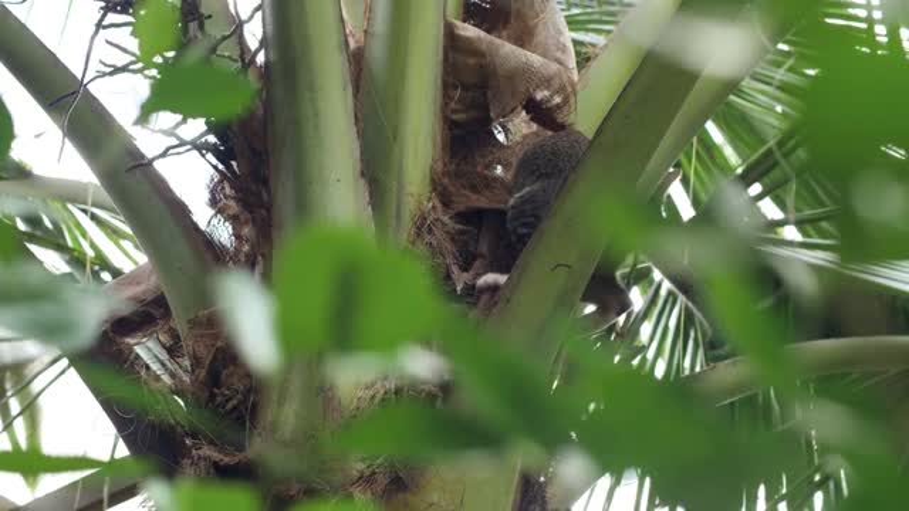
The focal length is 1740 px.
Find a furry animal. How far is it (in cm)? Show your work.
Location: (536, 206)
Opposite edges: (530, 145), (601, 325)
Apparent size = sqrt((601 - 530)**2 + (325 - 145)**2) = 193 px
True size ~ 32.0 cm
Distance from the camera = focal length * true size / apparent size = 1740 * 32.0 / 193 = 288.5 cm
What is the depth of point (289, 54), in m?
2.27
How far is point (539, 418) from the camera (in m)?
1.22
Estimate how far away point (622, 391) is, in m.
1.20
